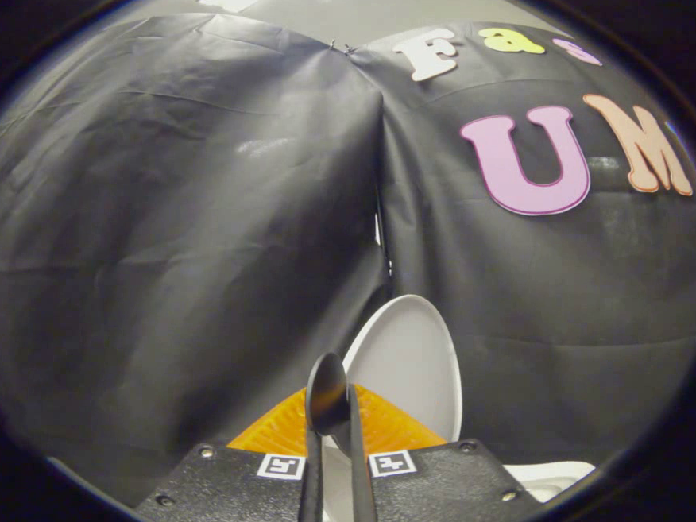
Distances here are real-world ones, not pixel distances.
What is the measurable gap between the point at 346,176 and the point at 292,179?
136mm

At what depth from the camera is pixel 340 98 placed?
62.1 cm

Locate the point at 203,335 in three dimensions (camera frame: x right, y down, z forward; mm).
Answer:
(-187, 109, 279)

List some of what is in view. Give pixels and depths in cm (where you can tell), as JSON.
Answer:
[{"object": "black cloth wall", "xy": [158, 242], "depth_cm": 29.3}, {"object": "raised toilet lid", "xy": [408, 361]}]

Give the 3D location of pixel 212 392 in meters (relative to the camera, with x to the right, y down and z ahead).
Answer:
(-0.178, 0.196, 0.258)

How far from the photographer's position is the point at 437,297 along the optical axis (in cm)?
52.5

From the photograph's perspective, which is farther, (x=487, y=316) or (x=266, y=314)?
(x=487, y=316)

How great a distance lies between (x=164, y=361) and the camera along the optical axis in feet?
0.79

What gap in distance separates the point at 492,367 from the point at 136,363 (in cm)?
64.4

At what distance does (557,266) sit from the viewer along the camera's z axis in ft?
1.25

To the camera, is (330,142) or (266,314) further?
(330,142)

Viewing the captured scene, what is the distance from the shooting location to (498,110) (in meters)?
0.45

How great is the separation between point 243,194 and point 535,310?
1.952ft

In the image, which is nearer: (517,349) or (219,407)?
(219,407)

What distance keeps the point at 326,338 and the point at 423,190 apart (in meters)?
0.44

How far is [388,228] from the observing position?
57.3 cm

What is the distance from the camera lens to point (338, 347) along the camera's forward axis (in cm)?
38.6

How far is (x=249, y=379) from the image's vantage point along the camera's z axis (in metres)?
0.29
